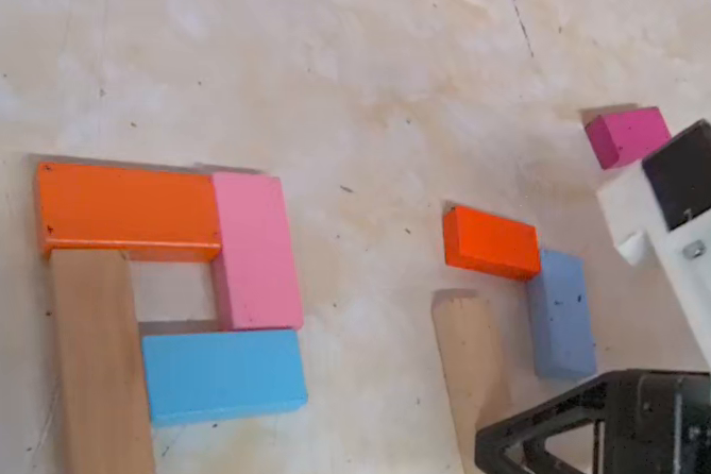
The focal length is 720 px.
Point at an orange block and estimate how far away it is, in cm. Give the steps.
Pixel: (103, 206)
Edges: (38, 206), (218, 219)
Size in pixels = sqrt((218 - 38)**2 + (219 - 206)**2) = 180 px
True size ~ 6.0 cm
Depth = focal length * true size / size in pixels = 720 * 6.0 / 180 = 24.0 cm
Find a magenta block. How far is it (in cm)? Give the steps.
Pixel: (252, 269)
Edges: (241, 173), (262, 328)
Size in pixels = sqrt((262 - 241)**2 + (328 - 173)**2) = 156 px
True size ~ 6.0 cm
Depth = focal length * true size / size in pixels = 720 * 6.0 / 156 = 27.7 cm
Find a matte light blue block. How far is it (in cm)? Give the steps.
Pixel: (209, 375)
Edges: (145, 382), (302, 364)
Size in pixels = sqrt((302 - 145)**2 + (382 - 364)**2) = 158 px
True size ~ 5.6 cm
Depth = focal length * true size / size in pixels = 720 * 5.6 / 158 = 25.5 cm
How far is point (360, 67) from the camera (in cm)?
35.5
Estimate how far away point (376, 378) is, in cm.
30.5
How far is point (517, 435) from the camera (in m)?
0.281
